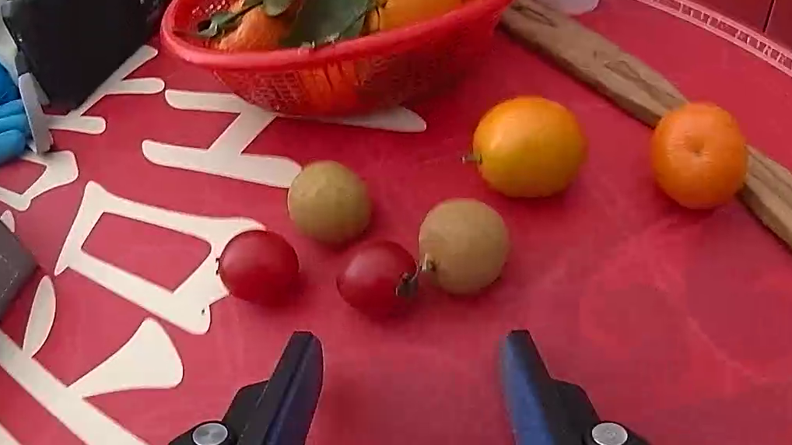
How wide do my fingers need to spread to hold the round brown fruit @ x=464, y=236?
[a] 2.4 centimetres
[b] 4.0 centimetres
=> [a] 2.4 centimetres
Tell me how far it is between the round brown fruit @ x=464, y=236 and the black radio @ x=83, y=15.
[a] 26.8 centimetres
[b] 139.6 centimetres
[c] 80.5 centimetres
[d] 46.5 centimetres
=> [a] 26.8 centimetres
